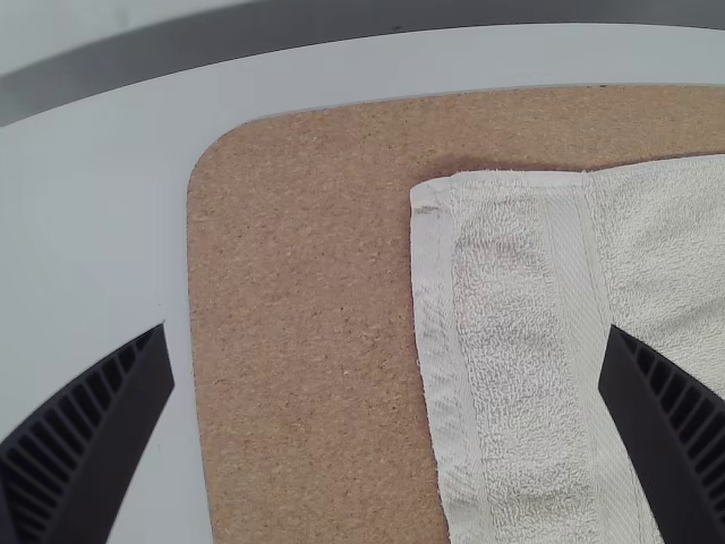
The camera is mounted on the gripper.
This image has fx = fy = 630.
Distance, the surface at column 131, row 392 to the surface at column 608, row 241, in inches? No need to be exact.

9

Where along the depth axis is the surface at column 659, row 290, counting from the camera, in inches? No need to be exact.

11

How far is the surface at column 35, row 339 from me, looking through this camera, in inches? No need to be exact.

10

